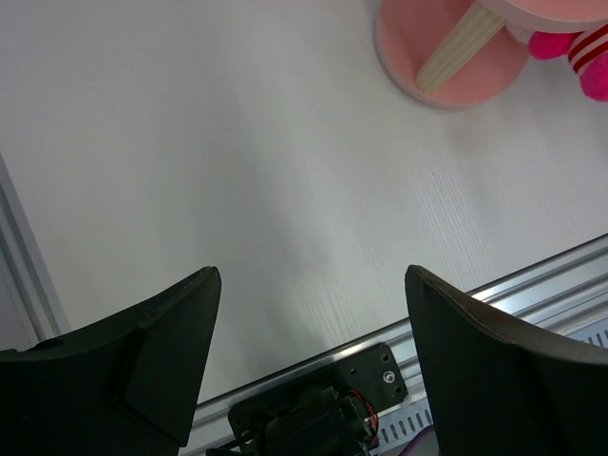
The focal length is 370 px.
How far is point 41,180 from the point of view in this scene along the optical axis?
41.2 centimetres

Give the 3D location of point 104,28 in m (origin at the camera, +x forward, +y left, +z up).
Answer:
(0.418, 0.232, 0.227)

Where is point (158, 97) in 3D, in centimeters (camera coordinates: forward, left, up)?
(42.0, 17.2, 15.0)

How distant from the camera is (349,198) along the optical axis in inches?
16.97

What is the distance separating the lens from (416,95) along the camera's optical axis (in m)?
0.421

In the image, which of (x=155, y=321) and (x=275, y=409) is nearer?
(x=155, y=321)

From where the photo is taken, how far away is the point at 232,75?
0.425 meters

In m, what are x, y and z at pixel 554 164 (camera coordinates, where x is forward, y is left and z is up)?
(0.446, -0.298, 0.077)

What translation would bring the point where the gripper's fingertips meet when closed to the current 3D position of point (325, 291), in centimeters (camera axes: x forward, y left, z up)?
(27.9, -1.8, -5.3)

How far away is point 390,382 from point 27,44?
22.19 inches

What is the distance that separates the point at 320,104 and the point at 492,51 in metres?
0.204

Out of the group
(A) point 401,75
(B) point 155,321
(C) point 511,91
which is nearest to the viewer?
(B) point 155,321

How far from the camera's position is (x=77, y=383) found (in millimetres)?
61

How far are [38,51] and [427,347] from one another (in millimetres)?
510

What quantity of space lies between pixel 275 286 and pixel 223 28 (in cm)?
30.3

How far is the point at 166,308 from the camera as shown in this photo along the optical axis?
3.88 inches

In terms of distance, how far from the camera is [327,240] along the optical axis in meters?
0.429

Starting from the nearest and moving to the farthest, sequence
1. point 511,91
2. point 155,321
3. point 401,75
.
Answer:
point 155,321
point 401,75
point 511,91

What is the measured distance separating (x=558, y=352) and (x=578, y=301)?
1.570ft

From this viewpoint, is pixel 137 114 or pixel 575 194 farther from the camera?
pixel 575 194

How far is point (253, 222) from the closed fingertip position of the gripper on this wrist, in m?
0.284

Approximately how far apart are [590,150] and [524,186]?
96mm

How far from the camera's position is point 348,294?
0.430 m

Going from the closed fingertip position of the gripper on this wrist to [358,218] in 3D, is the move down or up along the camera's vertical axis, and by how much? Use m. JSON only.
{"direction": "up", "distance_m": 0.031}

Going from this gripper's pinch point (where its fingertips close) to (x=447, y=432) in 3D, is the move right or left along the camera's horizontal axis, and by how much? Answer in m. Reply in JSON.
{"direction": "right", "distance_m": 0.038}

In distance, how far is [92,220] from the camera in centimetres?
41.4

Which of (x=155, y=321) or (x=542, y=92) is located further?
(x=542, y=92)
